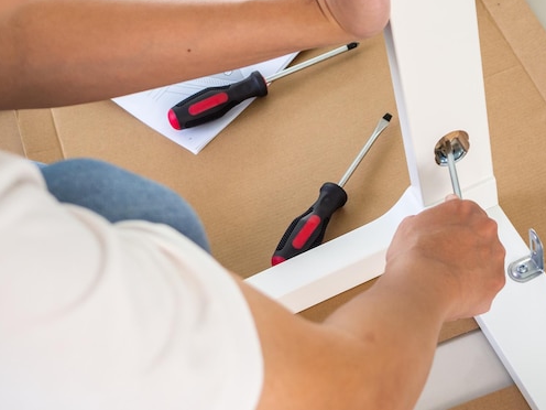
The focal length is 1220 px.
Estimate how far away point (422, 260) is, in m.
0.901
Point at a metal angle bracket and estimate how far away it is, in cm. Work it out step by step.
Location: (530, 261)
Edges: (517, 281), (538, 235)
Size in the image = √((538 - 517)² + (281 - 235)²) = 51 px
Actual size ≈ 4.5 cm
Depth = focal length × actual size / size in the image = 1220 × 4.5 / 51 = 107.6 cm
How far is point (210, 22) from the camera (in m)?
0.978
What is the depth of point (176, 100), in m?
1.235
